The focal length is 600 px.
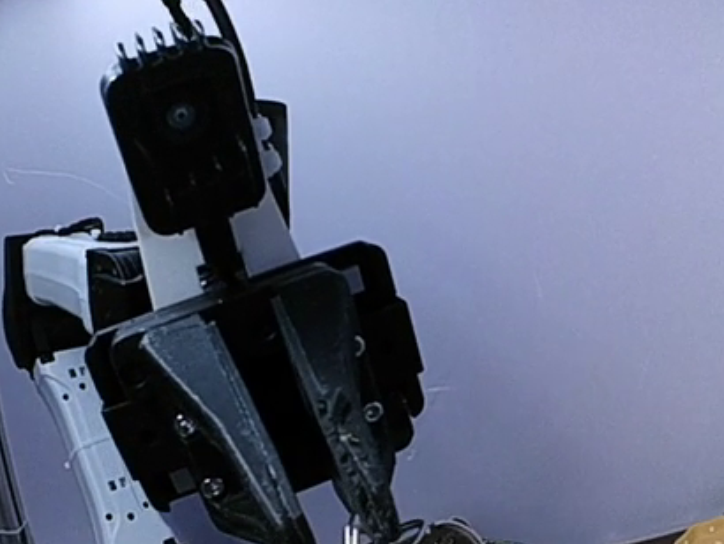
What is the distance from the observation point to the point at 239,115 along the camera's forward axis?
149 millimetres

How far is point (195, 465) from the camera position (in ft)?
0.565

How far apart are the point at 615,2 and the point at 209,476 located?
0.699 metres

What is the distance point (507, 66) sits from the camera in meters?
0.629

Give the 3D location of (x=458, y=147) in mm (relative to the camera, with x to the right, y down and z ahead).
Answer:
(104, -135, 636)

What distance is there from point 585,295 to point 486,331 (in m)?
0.129

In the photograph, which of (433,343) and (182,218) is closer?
(182,218)

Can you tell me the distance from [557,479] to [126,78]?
712 mm

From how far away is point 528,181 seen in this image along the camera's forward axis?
25.55 inches

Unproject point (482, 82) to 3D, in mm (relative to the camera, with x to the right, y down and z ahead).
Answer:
(133, -208, 628)

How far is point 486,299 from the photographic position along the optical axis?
66.2 centimetres

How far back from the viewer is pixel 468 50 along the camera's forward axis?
2.040 ft

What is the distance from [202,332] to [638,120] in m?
0.657

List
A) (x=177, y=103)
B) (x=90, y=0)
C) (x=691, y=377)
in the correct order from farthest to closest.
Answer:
1. (x=691, y=377)
2. (x=90, y=0)
3. (x=177, y=103)

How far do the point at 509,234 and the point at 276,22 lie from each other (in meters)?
0.343

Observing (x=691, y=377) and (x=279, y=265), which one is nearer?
(x=279, y=265)

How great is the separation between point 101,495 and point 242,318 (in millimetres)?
353

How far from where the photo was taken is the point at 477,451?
0.683 meters

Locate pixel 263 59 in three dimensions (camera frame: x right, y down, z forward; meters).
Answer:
(-0.102, -0.225, 0.602)

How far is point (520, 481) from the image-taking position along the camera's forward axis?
0.693m

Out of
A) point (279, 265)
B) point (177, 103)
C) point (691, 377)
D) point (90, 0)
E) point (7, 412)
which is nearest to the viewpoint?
point (177, 103)

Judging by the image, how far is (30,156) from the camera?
589mm

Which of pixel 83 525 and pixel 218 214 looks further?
pixel 83 525
